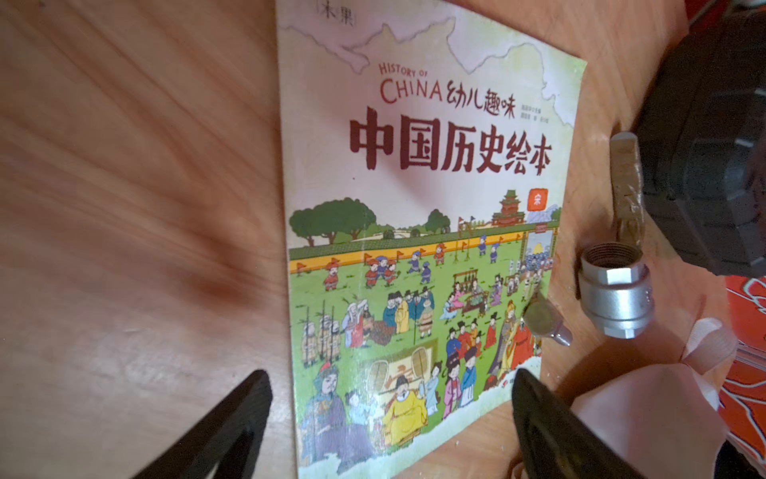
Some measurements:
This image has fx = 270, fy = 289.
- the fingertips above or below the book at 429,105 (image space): Below
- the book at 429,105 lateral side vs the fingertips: Right
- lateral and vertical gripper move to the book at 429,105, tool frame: Right: 21 millimeters / up: 80 millimeters
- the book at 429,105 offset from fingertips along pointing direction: 77 millimeters
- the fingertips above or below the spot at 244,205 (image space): Below
